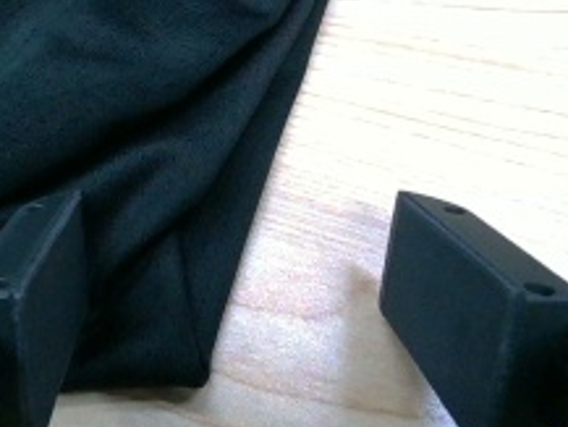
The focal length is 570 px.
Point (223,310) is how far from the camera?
The depth is 11 cm.
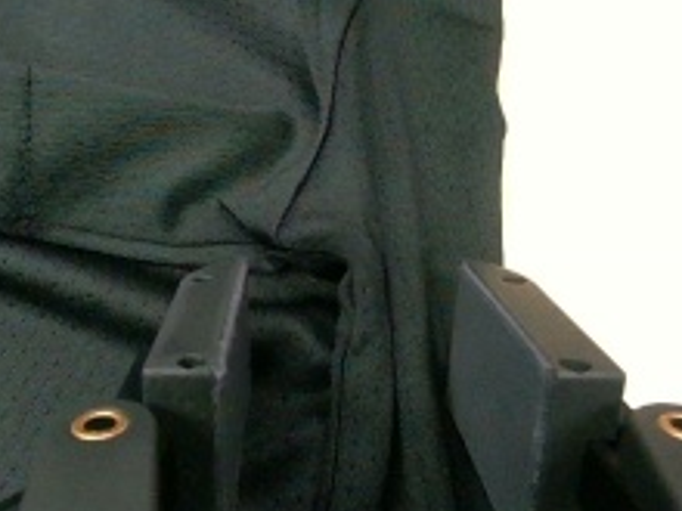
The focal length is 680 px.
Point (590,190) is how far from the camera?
The depth is 14 cm.
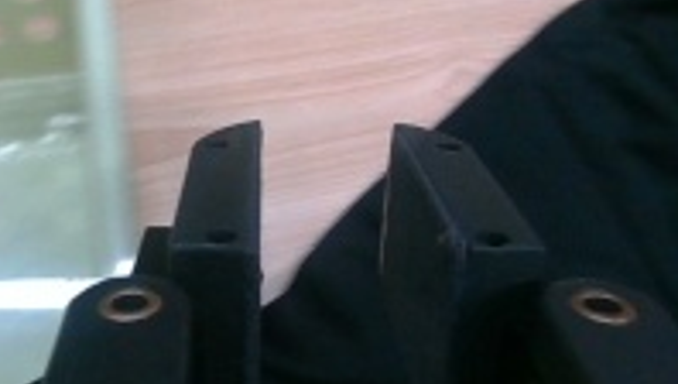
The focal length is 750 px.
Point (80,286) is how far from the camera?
The depth is 19 cm.
